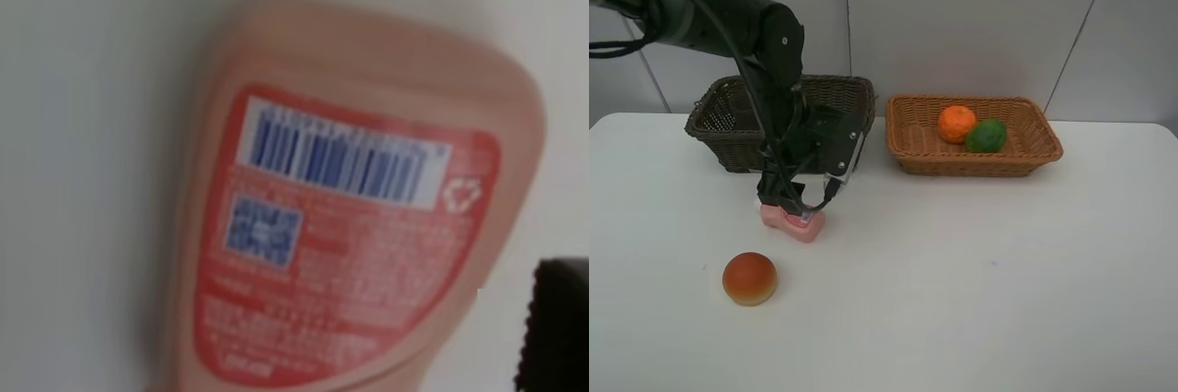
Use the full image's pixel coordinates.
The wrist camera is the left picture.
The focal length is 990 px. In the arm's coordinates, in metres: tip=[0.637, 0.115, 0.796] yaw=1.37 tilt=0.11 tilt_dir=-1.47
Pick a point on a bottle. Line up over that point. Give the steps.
Bottle: at (343, 233)
Spot straight below the gripper: (220, 117)
Gap right in the picture ≈ 0.020 m
Gap up in the picture ≈ -0.014 m
Picture right, in the arm's axes = (cos(yaw), sin(yaw)) = (cos(1.37), sin(1.37)) = (0.199, 0.980)
Picture up, in the arm's axes = (-sin(yaw), cos(yaw)) = (-0.980, 0.199)
Move = gap right · picture right + gap up · picture up = 0.020 · (0.199, 0.980) + (-0.014) · (-0.980, 0.199) = (0.018, 0.017) m
Target = tip + move = (0.637, 0.115) + (0.018, 0.017) = (0.655, 0.132) m
Length of the move = √(0.018² + 0.017²) = 0.025 m
Lined up to begin with (within 0.02 m)? 0.025 ≥ 0.02, so no
